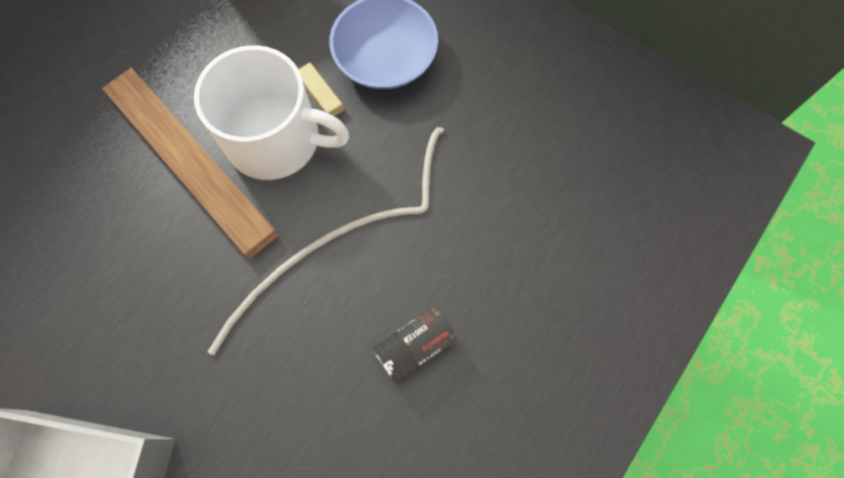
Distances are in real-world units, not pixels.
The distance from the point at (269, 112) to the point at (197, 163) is 8.2 centimetres.
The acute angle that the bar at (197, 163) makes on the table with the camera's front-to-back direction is 42 deg.
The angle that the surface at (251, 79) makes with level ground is 90 deg.
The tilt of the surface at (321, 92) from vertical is 90 deg.
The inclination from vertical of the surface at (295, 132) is 0 deg.
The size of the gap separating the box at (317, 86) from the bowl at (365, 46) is 1.9 centimetres.
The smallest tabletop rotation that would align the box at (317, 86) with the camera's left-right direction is 54 deg.
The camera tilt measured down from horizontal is 72 deg.
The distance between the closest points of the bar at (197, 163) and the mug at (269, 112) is 1.1 centimetres.
